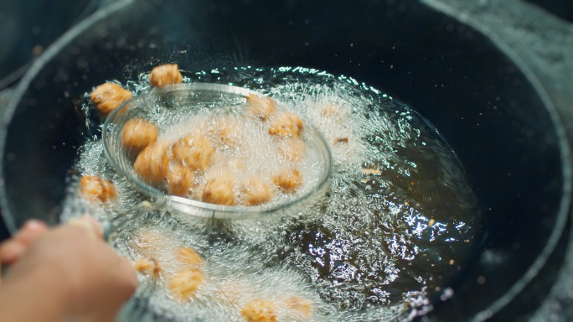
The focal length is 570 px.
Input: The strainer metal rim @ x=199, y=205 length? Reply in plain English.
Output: Roughly 0.16 metres at its longest.
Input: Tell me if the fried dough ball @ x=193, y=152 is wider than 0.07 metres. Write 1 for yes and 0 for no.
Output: 0
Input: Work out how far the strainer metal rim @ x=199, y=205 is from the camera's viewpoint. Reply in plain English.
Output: Roughly 0.41 metres from the viewpoint.
